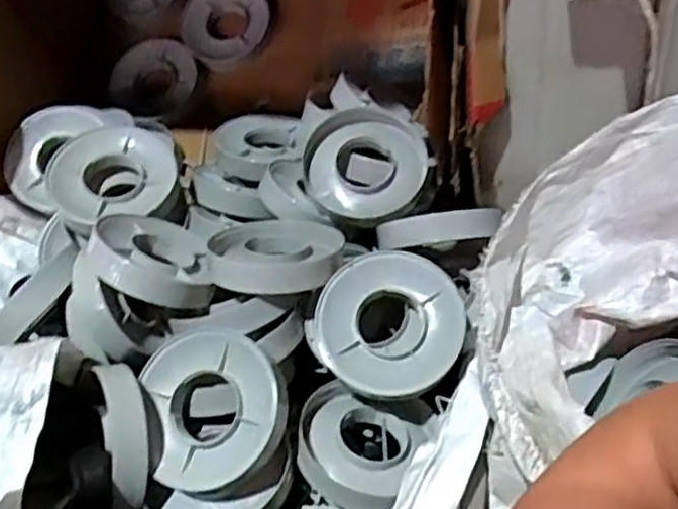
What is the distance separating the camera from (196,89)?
120.5 cm

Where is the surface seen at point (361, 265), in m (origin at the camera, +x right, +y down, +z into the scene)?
(0.026, 0.012, 0.779)

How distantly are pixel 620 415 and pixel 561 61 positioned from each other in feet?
2.73

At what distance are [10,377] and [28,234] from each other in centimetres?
49.5

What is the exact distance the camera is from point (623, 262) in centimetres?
71.8

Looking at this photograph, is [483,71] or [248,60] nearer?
[483,71]

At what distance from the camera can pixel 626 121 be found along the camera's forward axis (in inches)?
27.83

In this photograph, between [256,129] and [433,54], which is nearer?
[433,54]

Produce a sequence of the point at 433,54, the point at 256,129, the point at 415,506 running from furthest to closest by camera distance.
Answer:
the point at 256,129
the point at 433,54
the point at 415,506

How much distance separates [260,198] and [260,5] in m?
0.49

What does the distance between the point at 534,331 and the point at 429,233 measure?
18.1 cm

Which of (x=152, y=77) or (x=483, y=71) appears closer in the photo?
(x=483, y=71)

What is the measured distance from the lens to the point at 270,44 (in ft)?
4.17

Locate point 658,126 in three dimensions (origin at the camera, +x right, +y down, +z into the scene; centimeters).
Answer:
(32.9, -13.2, 70.7)

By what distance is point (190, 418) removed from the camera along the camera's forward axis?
752 millimetres

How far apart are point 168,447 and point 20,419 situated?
13.8cm

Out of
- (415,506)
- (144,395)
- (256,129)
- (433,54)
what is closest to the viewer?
(415,506)

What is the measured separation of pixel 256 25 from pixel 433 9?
50.8 centimetres

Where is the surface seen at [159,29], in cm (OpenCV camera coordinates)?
(-33.8, -42.5, 133.3)

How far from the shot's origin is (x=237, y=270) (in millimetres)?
762

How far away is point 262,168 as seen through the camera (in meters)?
1.05

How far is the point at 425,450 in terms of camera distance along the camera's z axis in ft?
2.40

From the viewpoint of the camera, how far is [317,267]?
0.77m
